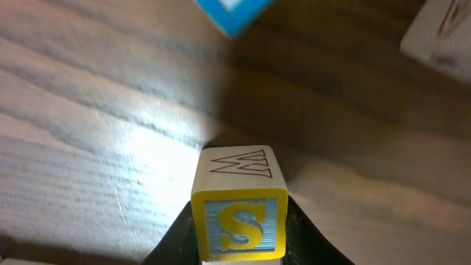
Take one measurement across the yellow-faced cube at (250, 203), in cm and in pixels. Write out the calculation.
Physical span ~ 3.0 cm
Edges: (191, 203), (287, 203)
Span in the image = 287 - 191 = 96 px
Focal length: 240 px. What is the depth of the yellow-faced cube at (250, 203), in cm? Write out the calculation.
Depth = focal length * physical span / span in the image = 240 * 3.0 / 96 = 7.5 cm
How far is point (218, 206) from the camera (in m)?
0.07
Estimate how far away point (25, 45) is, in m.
0.08
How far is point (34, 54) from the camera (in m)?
0.09
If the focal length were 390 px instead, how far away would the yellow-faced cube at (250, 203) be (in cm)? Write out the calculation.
Depth = focal length * physical span / span in the image = 390 * 3.0 / 96 = 12.2 cm
